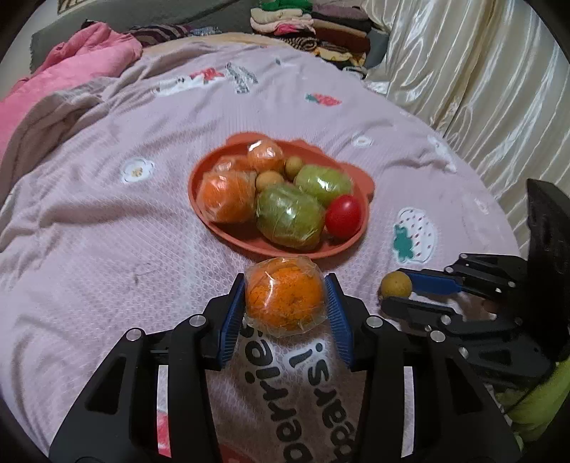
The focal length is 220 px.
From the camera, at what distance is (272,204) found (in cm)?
14.9

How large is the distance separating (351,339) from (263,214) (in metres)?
0.102

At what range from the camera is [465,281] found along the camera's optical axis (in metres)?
0.128

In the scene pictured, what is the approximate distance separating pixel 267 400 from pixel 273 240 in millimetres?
109

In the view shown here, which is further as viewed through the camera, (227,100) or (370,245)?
(227,100)

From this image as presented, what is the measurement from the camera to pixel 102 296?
10.6 cm

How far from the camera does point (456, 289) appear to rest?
12.8 cm

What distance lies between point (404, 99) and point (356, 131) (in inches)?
48.24

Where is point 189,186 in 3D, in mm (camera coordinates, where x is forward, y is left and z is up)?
(165, 78, 34)

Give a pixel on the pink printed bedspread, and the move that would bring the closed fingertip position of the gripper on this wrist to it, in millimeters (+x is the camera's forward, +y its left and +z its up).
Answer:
(106,232), offset (7, 147, 31)

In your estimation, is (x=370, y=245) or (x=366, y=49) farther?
(x=366, y=49)

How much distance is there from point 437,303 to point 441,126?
1.507 meters

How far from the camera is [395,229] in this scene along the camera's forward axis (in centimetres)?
18.9

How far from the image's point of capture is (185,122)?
0.224 metres

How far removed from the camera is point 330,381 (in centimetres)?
11.7

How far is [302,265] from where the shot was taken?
0.351ft

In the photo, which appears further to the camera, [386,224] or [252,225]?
[386,224]

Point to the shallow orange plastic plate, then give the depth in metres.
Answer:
(200,210), 0.152 metres

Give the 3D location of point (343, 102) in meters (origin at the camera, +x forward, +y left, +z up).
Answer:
(0.355, -0.111, 0.238)
